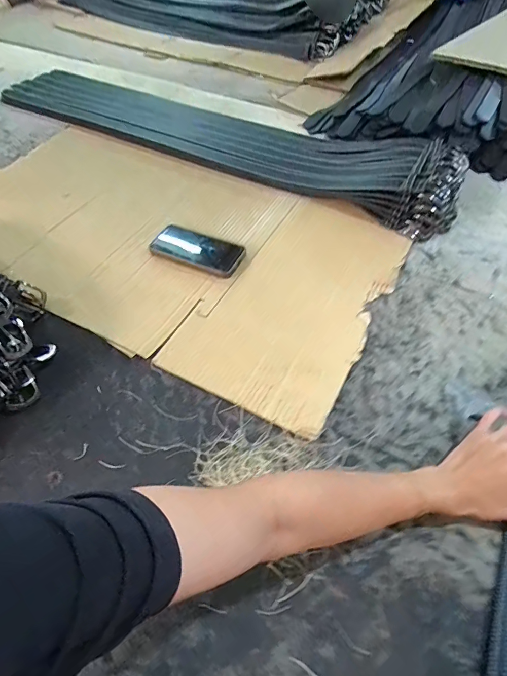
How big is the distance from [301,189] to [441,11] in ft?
3.44

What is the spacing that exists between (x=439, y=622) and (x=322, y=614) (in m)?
0.12

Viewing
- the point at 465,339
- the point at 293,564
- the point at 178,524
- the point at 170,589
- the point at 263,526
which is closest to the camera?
the point at 170,589

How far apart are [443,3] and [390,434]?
1.61m

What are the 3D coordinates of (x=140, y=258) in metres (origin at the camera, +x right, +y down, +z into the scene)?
(-0.201, -0.141, 0.704)

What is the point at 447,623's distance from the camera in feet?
1.32

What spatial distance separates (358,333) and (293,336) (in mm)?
100

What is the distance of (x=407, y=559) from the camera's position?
434mm

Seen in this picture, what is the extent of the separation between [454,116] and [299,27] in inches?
28.14

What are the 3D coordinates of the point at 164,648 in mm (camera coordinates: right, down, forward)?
(-88, 305, 391)

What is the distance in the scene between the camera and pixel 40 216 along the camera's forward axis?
2.475 feet

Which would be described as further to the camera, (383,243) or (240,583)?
(383,243)

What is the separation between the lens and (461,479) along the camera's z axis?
16.80 inches

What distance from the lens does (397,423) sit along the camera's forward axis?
1.728 feet

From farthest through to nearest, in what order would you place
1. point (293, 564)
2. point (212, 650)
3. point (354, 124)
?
point (354, 124) > point (293, 564) > point (212, 650)

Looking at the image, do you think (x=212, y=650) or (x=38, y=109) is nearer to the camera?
(x=212, y=650)

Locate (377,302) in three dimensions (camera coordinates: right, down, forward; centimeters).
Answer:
(20.2, -5.8, 64.9)

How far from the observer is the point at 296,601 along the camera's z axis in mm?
411

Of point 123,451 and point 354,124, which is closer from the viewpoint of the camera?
point 123,451

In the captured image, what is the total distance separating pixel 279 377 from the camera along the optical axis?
566mm

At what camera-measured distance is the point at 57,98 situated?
38.39 inches

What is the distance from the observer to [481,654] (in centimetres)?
38.5

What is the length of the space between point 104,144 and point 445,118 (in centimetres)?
78.2
